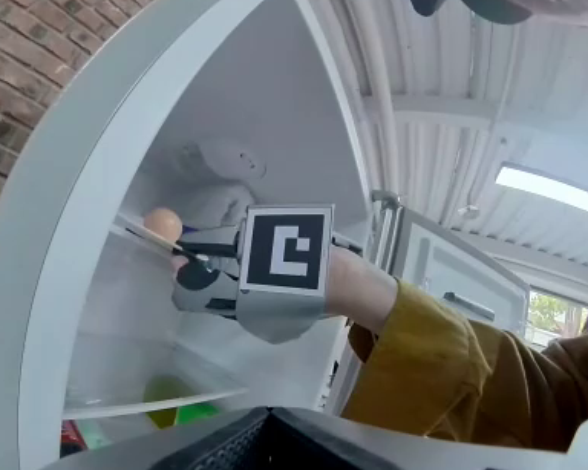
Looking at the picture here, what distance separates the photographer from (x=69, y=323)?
0.179 ft

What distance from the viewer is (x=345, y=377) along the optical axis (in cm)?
36.0

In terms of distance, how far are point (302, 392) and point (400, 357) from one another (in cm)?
33.7

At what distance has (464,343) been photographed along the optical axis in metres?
0.128

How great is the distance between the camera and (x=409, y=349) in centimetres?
12.8

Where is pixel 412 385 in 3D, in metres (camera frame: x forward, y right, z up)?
(0.121, 0.080, -0.092)

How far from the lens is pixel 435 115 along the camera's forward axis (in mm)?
1486

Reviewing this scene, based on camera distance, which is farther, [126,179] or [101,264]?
[101,264]

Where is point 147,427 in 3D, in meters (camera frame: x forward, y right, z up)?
(0.339, -0.333, -0.421)

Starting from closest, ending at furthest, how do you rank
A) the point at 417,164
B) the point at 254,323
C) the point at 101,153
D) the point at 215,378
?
the point at 101,153, the point at 254,323, the point at 215,378, the point at 417,164

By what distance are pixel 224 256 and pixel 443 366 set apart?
0.204m

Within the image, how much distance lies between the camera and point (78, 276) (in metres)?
0.060

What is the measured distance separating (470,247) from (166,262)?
28.50 inches

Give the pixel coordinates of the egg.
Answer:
[161, 225]

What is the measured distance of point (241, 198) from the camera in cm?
46.0

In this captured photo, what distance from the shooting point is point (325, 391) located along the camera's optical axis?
363 millimetres

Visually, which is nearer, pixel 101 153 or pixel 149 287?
pixel 101 153

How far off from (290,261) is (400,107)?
1.893 metres
